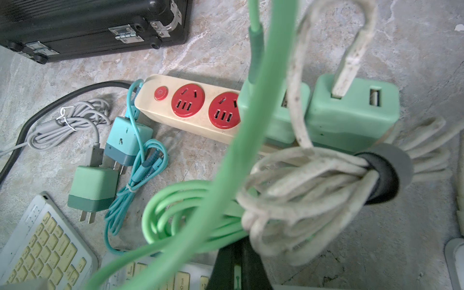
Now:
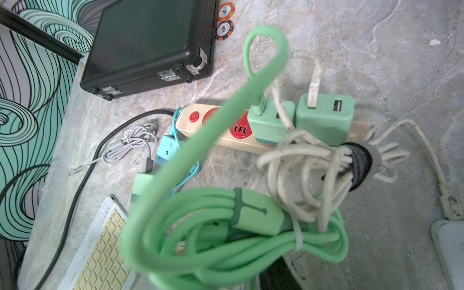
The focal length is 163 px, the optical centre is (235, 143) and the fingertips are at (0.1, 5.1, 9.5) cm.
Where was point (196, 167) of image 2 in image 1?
[163, 161]
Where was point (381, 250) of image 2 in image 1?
[388, 272]
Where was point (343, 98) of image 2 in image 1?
[382, 87]
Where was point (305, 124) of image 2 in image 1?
[323, 120]
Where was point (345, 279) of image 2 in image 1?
out of view
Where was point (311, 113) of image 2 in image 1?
[336, 105]
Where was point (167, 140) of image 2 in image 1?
[121, 123]
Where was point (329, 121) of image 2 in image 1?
[362, 120]
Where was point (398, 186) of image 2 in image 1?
[410, 197]
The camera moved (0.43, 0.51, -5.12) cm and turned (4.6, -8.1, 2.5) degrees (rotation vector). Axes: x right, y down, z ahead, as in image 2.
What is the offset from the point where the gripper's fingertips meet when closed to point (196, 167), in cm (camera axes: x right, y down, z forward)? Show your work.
Same point in image 1: (163, 161)
Lens distortion: small
Corrected for the turn = (163, 161) rotated by (-4.6, 8.1, -2.5) degrees = (189, 176)
Disparity in y = 176 − 167 = 9 px, too small to triangulate
Depth ≈ 24.2 cm
Right of the camera ≈ -5.8 cm
Down from the camera ≈ 3.3 cm
Offset = (right, down, depth) − fingertips = (-5.8, 3.3, 24.2) − (0.1, 5.1, 9.5) = (-5.9, -1.8, 14.7) cm
Would closing now pinch that exact spot? no
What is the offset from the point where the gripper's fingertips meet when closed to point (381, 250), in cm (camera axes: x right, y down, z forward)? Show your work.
Same point in image 1: (388, 272)
Lens distortion: small
Corrected for the turn = (388, 272) rotated by (-4.6, 8.1, -2.5) degrees = (462, 312)
Disparity in x = 462 − 381 = 81 px
Pixels from centre = 462 − 235 = 227 px
Depth = (focal length × move right − pixels from centre × move ahead) / disparity = (163 × 0.43 − 227 × (-5.12)) / 81 = (70.09 − (-1162.24)) / 81 = 1232.33 / 81 = 15.2 cm
Right of the camera ≈ 13.6 cm
Down from the camera ≈ 9.4 cm
Offset = (right, down, depth) − fingertips = (13.6, 9.4, 15.2) − (0.1, 5.1, 9.5) = (13.5, 4.3, 5.7) cm
Would closing now pinch that exact spot? no
